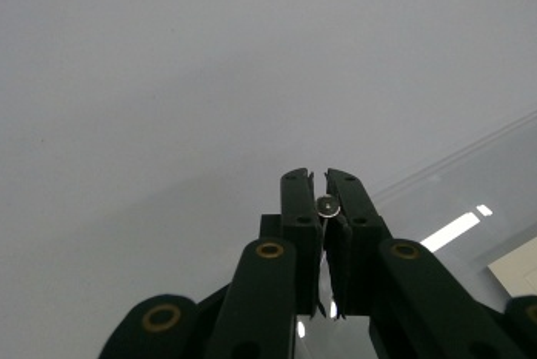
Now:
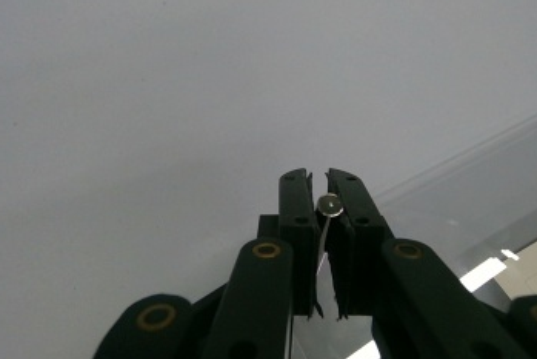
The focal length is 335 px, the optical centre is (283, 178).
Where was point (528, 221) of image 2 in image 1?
[524, 218]
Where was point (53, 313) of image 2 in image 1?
[74, 306]
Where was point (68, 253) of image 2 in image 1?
[89, 253]
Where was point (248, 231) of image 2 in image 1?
[248, 232]
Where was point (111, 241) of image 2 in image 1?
[126, 242]
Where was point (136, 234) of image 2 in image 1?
[147, 236]
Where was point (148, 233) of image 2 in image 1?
[158, 235]
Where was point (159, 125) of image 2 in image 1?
[169, 141]
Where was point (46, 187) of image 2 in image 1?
[72, 197]
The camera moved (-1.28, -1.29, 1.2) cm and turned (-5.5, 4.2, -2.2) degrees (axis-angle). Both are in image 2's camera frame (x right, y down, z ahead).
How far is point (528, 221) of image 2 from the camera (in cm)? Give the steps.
Match in image 1: (524, 218)
Lens distortion: small
Without the rotation = (524, 218) rotated by (5.5, -4.2, 2.2) degrees = (486, 193)
Parallax in x = 486 - 528 = -42 px
Pixels from centre = 486 - 283 = 203 px
Depth = (focal length * move right - pixels from centre * move ahead) / parallax = (335 * (-1.28) - 203 * 1.2) / (-42) = (-428.8 - 243.6) / (-42) = -672.4 / (-42) = 16.0 cm
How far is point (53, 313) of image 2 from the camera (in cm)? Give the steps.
Match in image 1: (74, 306)
Lens distortion: small
Without the rotation = (74, 306) rotated by (5.5, -4.2, 2.2) degrees = (41, 267)
Parallax in y = 267 - 313 = -46 px
Pixels from centre = 267 - 178 = 89 px
Depth = (focal length * move down - pixels from centre * move ahead) / parallax = (335 * (-1.29) - 89 * 1.2) / (-46) = (-432.15 - 106.8) / (-46) = -538.95 / (-46) = 11.7 cm
